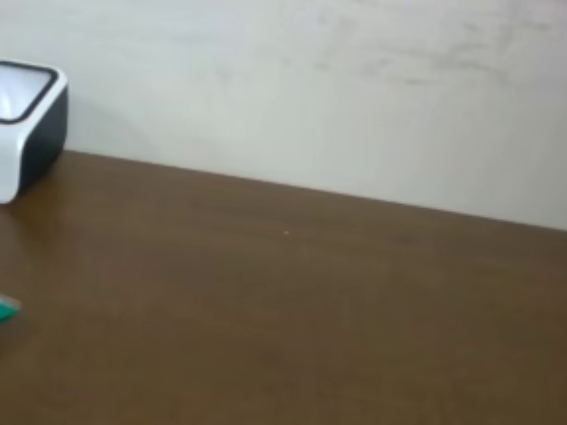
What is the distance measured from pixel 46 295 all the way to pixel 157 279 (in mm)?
80

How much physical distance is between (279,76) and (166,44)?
0.348ft

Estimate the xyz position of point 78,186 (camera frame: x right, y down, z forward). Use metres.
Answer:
(-0.184, -0.024, 0.556)

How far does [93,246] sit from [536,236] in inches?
15.37

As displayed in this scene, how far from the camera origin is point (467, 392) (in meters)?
0.403

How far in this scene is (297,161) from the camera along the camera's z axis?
0.625m

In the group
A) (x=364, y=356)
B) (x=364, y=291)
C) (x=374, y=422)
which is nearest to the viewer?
(x=374, y=422)

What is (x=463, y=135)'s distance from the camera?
608 mm

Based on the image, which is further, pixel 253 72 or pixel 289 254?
pixel 253 72

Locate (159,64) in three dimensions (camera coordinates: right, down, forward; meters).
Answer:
(-0.116, -0.137, 0.589)

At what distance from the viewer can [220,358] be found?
0.383 metres

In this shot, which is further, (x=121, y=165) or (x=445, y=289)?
(x=121, y=165)

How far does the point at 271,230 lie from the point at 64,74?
254 millimetres

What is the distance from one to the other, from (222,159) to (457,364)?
29.8 centimetres

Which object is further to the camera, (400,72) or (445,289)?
(400,72)

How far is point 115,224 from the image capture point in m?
0.508

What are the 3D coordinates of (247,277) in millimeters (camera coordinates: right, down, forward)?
(-27, 48, 473)

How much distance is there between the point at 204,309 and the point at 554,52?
360 mm

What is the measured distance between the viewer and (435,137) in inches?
23.99

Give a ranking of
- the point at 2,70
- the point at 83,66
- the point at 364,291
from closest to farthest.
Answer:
the point at 364,291 < the point at 2,70 < the point at 83,66

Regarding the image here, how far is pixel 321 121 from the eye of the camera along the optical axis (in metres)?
0.607

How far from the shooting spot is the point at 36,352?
0.354m

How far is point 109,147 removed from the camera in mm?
626
